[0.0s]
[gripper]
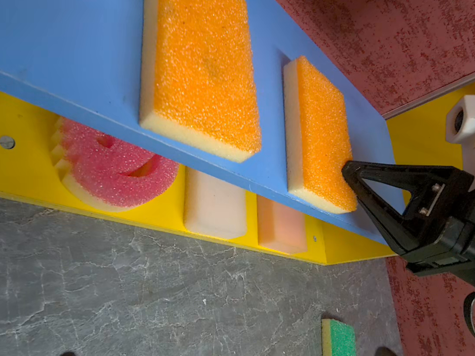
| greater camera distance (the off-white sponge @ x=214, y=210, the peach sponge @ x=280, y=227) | peach sponge |
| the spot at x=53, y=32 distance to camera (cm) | 12.8 |
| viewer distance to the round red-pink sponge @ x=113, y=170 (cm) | 23.0 |
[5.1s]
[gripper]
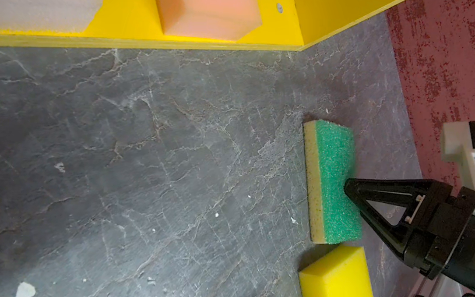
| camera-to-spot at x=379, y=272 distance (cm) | 39.5 |
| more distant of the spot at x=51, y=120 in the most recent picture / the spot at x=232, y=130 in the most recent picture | spot at x=232, y=130 in the most recent picture |
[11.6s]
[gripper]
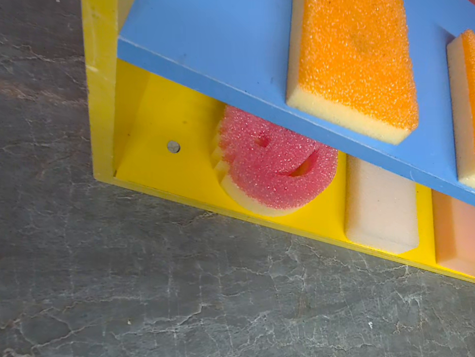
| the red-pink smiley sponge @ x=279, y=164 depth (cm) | 27.0 |
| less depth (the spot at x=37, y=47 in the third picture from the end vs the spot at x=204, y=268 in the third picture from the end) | spot at x=37, y=47 in the third picture from the end |
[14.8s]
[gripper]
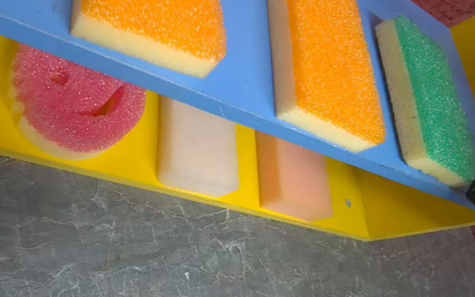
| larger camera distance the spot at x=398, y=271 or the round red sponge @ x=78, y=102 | spot at x=398, y=271 |
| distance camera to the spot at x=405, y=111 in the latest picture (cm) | 30.2 |
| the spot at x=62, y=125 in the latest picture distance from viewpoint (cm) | 22.0 |
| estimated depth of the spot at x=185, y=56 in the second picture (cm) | 22.7 |
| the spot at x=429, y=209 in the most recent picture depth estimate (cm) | 44.9 |
